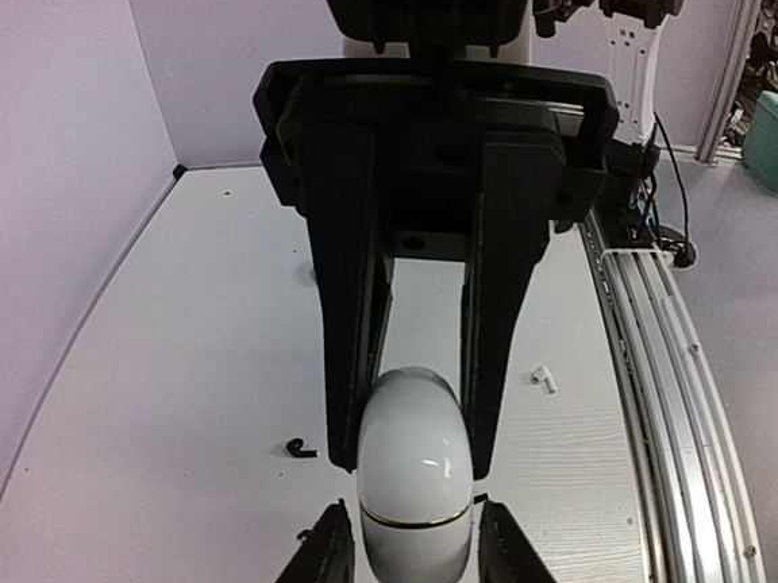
- Which side of the black earbud near column 300, row 447, left or right in the camera view, faces away from the white earbud near column 543, row 378? Answer in JSON.
- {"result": "left"}
- A list of the two items meant to run from right to left was accidentally written left to right. Which item heads that mistaken list, the black earbud near column 300, row 447 or the white earbud near column 543, row 378? Answer in JSON.
- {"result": "the black earbud"}
